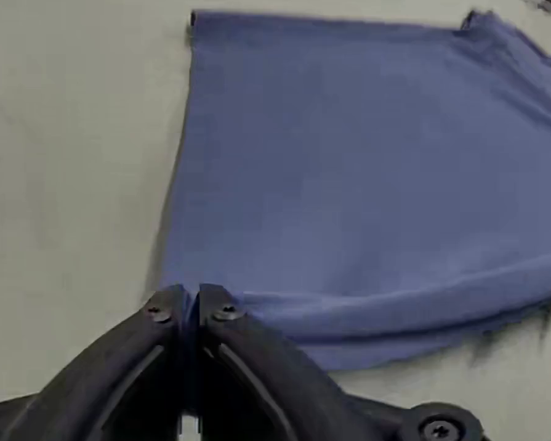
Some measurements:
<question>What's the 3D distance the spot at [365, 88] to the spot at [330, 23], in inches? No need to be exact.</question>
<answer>6 inches</answer>
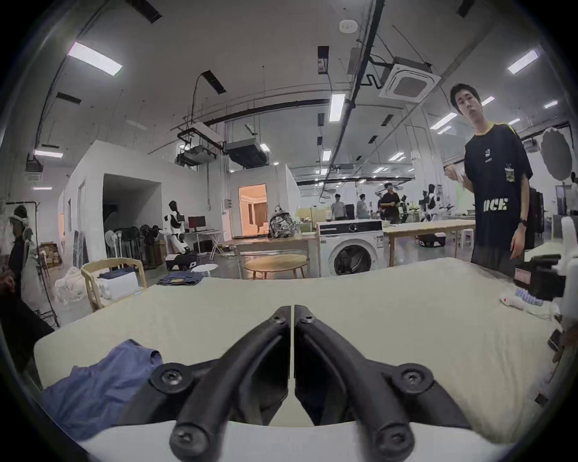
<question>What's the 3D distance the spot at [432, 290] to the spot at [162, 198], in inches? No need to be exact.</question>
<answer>220 inches</answer>
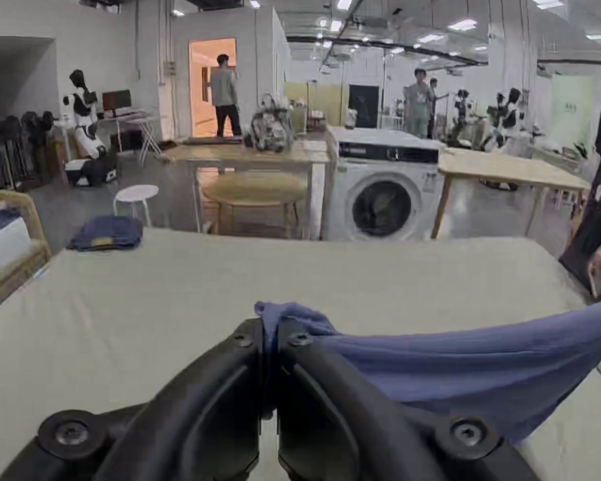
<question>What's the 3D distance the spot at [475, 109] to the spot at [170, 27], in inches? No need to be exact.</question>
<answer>283 inches</answer>
